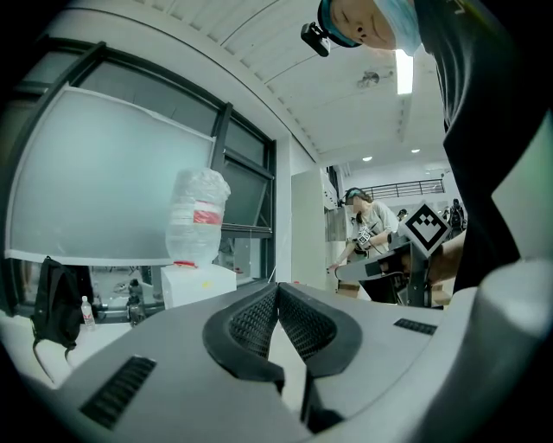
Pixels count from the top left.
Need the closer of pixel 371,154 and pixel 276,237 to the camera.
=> Pixel 276,237 is closest.
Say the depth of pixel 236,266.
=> 1.79 meters.
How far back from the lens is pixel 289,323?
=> Maybe 0.09 meters.
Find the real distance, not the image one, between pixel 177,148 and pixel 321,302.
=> Approximately 1.65 meters.
